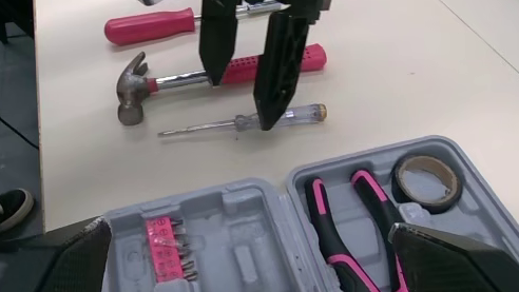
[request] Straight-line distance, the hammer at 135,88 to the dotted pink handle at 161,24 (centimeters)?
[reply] 8.7
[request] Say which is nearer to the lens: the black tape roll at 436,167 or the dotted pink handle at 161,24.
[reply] black tape roll
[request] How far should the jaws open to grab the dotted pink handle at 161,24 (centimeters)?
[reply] 2.3
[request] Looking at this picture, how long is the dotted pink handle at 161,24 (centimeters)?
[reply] 8.2
